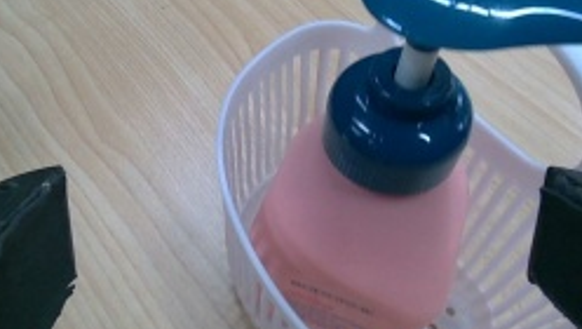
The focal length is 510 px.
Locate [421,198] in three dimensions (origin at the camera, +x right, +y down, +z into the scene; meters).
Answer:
(0.035, 0.009, 0.141)

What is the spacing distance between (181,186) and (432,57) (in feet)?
0.59

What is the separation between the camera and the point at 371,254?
0.497 ft

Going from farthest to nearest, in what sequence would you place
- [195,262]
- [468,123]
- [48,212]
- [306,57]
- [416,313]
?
[195,262]
[306,57]
[416,313]
[468,123]
[48,212]

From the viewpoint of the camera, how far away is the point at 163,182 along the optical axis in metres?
0.27

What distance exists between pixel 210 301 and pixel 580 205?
18.3 centimetres

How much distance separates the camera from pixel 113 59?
317 mm

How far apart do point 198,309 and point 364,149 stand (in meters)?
0.14

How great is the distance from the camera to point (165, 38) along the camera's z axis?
0.33 meters

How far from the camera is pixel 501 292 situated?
0.715 feet

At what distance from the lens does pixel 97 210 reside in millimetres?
260

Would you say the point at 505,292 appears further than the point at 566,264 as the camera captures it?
Yes

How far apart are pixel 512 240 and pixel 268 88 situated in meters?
0.11

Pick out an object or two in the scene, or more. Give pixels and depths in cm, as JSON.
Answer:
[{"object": "pink soap bottle", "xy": [357, 252], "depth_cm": 15.2}, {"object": "small white slotted basket", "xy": [275, 123], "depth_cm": 21.7}]

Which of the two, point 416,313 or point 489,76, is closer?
point 416,313

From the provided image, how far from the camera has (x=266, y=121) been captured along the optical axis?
0.21 meters

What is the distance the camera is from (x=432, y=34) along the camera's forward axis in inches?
3.87

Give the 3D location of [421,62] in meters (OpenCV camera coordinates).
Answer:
(0.029, -0.023, 0.116)
